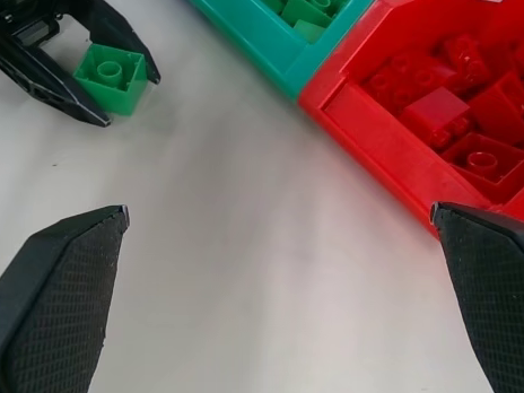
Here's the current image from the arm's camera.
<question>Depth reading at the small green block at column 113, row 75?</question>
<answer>Approximately 241 millimetres.</answer>
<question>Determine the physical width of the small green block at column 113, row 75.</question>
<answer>Best guess: 34 millimetres.</answer>
